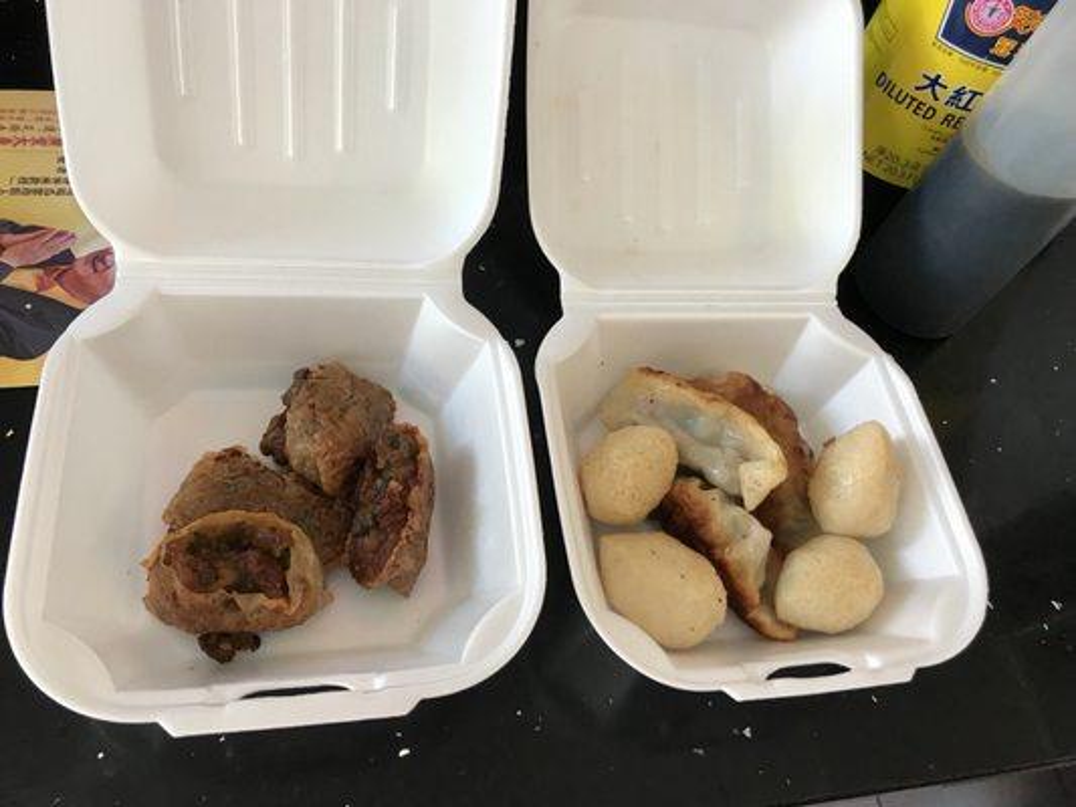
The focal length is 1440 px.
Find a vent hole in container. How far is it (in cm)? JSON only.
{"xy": [293, 693], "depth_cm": 38.4}
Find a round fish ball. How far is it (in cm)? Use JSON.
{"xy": [661, 588], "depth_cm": 38.6}
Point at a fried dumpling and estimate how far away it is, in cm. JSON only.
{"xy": [259, 497], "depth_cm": 39.8}
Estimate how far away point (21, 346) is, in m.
0.42
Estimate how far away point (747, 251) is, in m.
0.46
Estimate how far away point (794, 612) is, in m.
0.40
